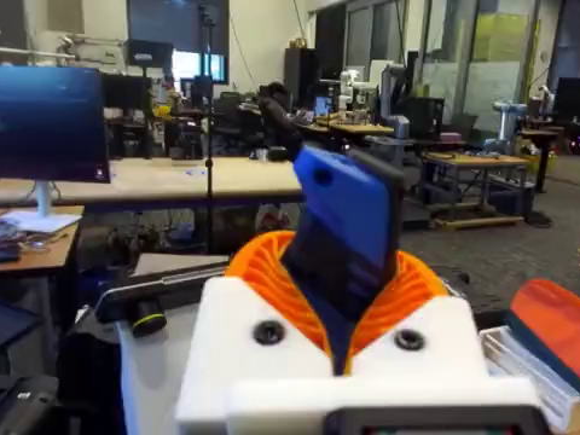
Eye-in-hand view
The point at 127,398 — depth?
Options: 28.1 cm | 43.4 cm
28.1 cm
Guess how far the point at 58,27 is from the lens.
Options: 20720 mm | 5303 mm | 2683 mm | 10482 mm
5303 mm
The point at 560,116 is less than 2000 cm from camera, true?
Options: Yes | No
Yes
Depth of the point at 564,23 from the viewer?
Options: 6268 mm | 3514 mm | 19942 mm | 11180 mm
6268 mm
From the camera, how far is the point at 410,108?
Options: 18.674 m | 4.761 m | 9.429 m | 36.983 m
4.761 m
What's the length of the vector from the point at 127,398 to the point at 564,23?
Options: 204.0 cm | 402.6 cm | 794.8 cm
794.8 cm
